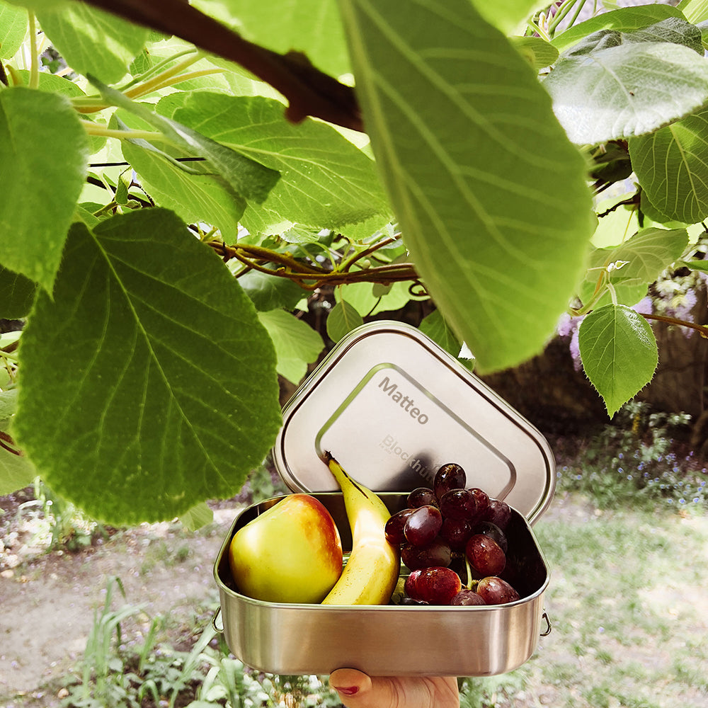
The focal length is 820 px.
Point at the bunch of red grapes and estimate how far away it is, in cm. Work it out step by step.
Pixel: (452, 543)
Opposite edges: (435, 474), (471, 604)
Apparent size = √((471 − 435)² + (604 − 474)²) = 135 px
Physical size ≈ 7.8 cm
Distance = focal length × physical size / apparent size = 820 × 7.8 / 135 = 47.4 cm
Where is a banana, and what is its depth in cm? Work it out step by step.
Pixel: (366, 547)
Opposite edges: (329, 452), (370, 604)
Apparent size = √((370 − 329)² + (604 − 452)²) = 157 px
Physical size ≈ 9.4 cm
Distance = focal length × physical size / apparent size = 820 × 9.4 / 157 = 49.1 cm
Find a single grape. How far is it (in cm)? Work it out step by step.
Pixel: (426, 554)
Opposite edges: (401, 556), (451, 553)
Apparent size = √((451 − 401)² + (556 − 553)²) = 50 px
Physical size ≈ 2.9 cm
Distance = focal length × physical size / apparent size = 820 × 2.9 / 50 = 47.6 cm
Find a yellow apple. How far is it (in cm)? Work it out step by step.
Pixel: (288, 552)
Opposite edges: (236, 585), (335, 524)
Apparent size = √((335 − 236)² + (585 − 524)²) = 116 px
Physical size ≈ 6.4 cm
Distance = focal length × physical size / apparent size = 820 × 6.4 / 116 = 45.2 cm
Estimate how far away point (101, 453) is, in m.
0.252
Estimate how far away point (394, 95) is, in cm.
19.5
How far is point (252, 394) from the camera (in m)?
0.261
